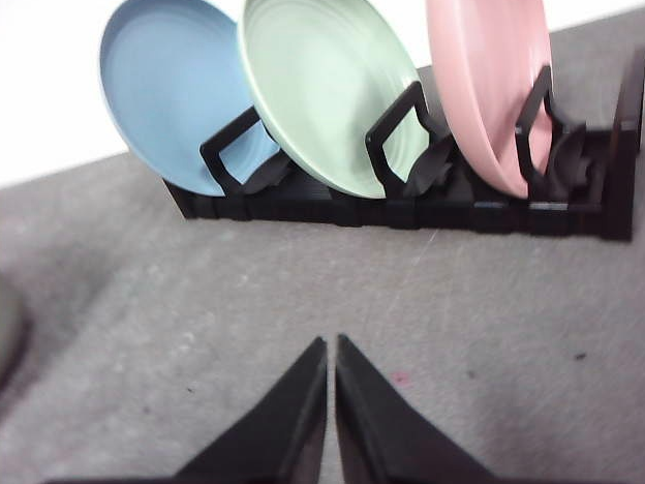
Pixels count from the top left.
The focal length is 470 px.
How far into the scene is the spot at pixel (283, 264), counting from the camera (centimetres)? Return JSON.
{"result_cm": 37.7}
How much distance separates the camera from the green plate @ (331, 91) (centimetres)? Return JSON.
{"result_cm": 39.5}
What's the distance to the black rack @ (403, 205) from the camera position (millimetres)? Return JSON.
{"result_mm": 355}
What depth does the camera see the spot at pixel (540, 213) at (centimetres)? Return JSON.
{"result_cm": 30.2}
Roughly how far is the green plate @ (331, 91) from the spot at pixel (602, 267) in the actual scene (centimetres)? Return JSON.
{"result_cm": 24.4}
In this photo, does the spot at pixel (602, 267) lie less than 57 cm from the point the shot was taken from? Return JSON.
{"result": true}
